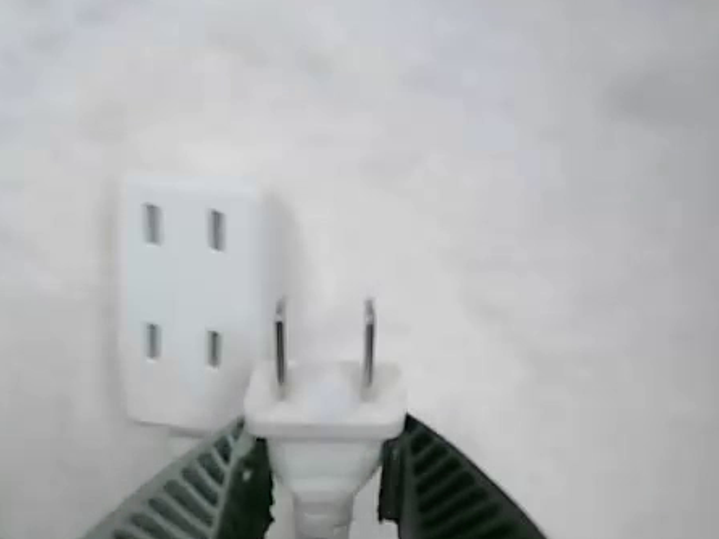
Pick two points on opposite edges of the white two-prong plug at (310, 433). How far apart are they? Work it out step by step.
True span ≈ 2.4 cm
Opposite edges: (254, 435), (399, 432)
Span in pixels = √((399 - 254)² + (435 - 432)²) = 145 px
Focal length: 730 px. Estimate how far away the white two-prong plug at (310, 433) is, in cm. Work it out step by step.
Distance = focal length · true span / span in pixels = 730 · 2.4 / 145 = 12.1 cm
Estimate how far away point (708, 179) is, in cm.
13.7
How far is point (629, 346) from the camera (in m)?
0.148
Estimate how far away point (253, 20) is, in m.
0.137
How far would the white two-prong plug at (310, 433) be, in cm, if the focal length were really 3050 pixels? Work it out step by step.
Distance = focal length · true span / span in pixels = 3050 · 2.4 / 145 = 50.5 cm
